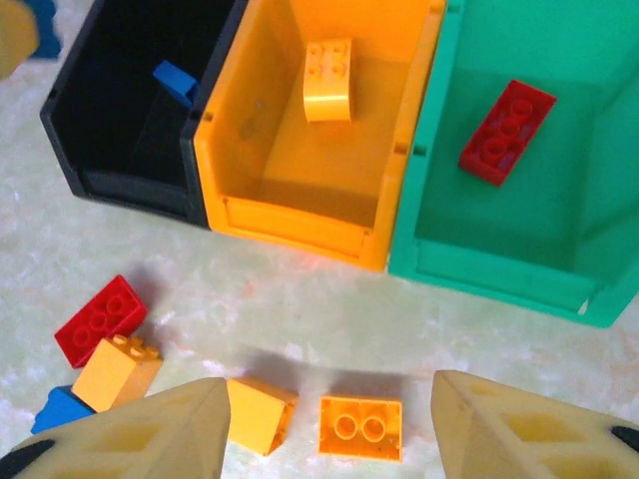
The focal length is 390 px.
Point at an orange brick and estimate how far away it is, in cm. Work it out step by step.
Pixel: (359, 427)
Edges: (319, 425), (402, 431)
Span in pixels = sqrt((402 - 319)**2 + (431 - 425)**2) = 83 px
Physical span ~ 4.7 cm
Distance from the camera = focal length * physical span / span in pixels = 390 * 4.7 / 83 = 22.1 cm
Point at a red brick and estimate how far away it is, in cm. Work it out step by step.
Pixel: (506, 132)
Edges: (476, 176), (534, 89)
Span in pixels = sqrt((534 - 476)**2 + (176 - 89)**2) = 105 px
Physical span ~ 6.6 cm
Distance from the camera = focal length * physical span / span in pixels = 390 * 6.6 / 105 = 24.5 cm
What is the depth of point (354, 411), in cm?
22.7
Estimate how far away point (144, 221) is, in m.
0.31
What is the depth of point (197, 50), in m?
0.34
